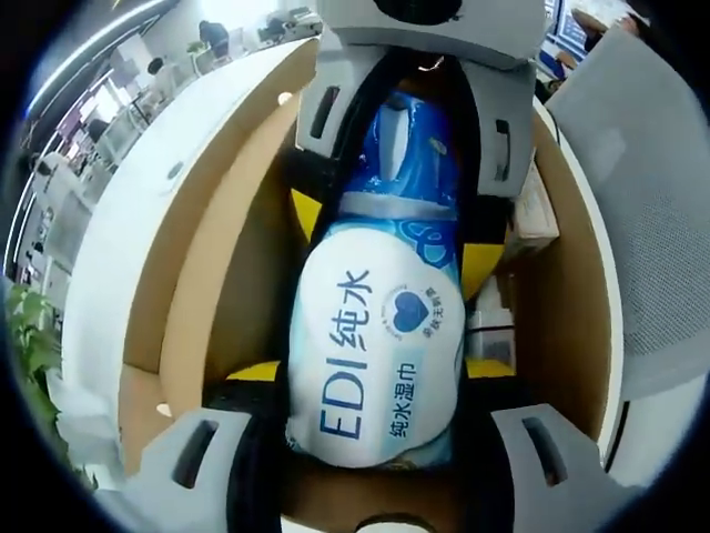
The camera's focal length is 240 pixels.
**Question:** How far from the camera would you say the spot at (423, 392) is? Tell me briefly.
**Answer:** I'd estimate 0.081 m.

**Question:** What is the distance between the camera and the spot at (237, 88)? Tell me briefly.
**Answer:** Estimated at 0.379 m.

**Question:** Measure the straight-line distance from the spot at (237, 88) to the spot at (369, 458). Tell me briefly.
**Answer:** About 0.642 m apart.

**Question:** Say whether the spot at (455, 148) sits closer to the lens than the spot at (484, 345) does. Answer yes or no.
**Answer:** no

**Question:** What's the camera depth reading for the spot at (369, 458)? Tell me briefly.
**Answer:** About 0.073 m.

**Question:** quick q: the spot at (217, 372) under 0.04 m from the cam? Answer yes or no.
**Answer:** no

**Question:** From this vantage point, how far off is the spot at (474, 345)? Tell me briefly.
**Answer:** Roughly 0.114 m from the viewpoint.

